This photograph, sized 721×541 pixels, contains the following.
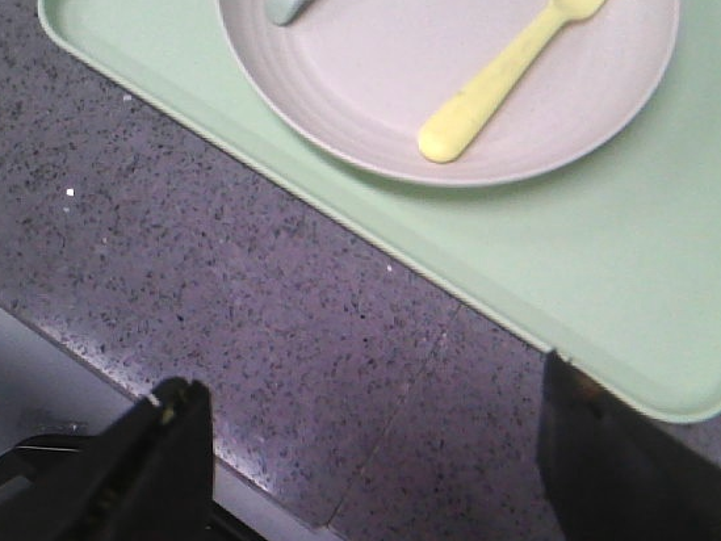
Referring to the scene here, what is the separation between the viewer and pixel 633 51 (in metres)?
0.316

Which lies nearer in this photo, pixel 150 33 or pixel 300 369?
pixel 300 369

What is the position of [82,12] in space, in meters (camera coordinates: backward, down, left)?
(-0.326, -0.131, 0.142)

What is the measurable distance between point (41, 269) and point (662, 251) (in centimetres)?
28.4

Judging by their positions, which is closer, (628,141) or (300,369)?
(300,369)

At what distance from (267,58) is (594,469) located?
26.7 centimetres

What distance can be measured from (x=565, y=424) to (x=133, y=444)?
0.211 feet

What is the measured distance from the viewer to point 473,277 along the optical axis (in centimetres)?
29.5

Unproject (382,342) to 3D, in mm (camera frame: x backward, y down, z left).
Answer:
(-289, 32, -10)

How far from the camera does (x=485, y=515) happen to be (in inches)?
10.67

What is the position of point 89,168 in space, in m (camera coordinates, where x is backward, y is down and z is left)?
(-0.306, -0.048, 0.128)

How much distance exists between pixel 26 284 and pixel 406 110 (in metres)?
0.193

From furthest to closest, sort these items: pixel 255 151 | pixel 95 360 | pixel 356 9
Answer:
pixel 356 9, pixel 255 151, pixel 95 360

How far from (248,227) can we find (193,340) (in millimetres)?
57

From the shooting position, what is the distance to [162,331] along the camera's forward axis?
0.287 m

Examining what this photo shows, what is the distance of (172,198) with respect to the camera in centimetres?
30.4

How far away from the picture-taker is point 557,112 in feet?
1.054

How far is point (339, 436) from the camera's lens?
277 mm

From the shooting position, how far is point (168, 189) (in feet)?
1.000

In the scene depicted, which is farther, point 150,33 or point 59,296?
point 150,33

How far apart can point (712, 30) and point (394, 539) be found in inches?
11.80

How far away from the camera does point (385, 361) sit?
0.286 meters

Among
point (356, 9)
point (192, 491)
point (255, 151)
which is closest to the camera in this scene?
point (192, 491)
